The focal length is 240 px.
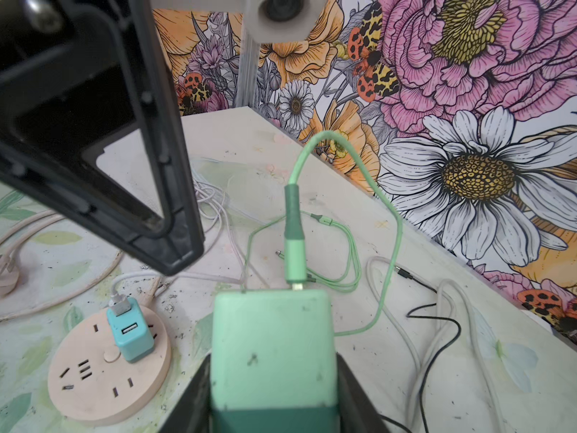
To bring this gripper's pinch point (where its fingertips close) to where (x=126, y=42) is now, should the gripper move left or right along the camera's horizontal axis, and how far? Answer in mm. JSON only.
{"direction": "left", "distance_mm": 34}

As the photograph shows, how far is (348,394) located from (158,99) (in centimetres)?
9.4

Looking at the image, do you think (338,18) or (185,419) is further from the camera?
(338,18)

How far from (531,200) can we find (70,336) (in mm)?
657

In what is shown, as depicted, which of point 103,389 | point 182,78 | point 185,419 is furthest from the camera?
point 182,78

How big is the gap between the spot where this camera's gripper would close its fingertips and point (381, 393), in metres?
0.272

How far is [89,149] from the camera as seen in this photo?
0.100 metres

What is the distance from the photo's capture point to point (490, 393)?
319 mm

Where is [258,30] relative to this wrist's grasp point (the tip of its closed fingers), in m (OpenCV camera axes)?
(-0.008, -0.137, 0.027)

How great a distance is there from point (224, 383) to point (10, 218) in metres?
0.457

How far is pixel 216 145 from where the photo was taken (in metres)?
0.572

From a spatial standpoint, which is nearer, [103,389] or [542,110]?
[103,389]

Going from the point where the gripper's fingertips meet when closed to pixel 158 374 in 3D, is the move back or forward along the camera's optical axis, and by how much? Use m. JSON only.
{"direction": "forward", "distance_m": 0.132}

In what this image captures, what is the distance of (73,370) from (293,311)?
0.863ft

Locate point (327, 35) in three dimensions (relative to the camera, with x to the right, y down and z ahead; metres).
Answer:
(0.085, -0.377, 0.571)

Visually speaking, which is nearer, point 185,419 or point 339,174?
point 185,419

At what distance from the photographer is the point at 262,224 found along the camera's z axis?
431 millimetres

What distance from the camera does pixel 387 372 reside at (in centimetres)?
30.9

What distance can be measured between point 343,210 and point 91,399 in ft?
1.502

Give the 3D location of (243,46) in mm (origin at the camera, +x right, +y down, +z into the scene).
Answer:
(-129, -448, 703)

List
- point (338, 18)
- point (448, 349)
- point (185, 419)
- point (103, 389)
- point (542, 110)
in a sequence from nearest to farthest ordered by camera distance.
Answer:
point (185, 419) → point (103, 389) → point (448, 349) → point (542, 110) → point (338, 18)

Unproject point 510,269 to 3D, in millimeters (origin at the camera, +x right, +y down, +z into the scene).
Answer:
(410, 92, 471)

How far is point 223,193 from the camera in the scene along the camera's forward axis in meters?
0.461

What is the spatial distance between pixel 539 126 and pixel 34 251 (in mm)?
734

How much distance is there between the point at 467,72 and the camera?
0.429 meters

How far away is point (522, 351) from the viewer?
383 mm

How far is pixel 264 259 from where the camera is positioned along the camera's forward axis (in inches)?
14.95
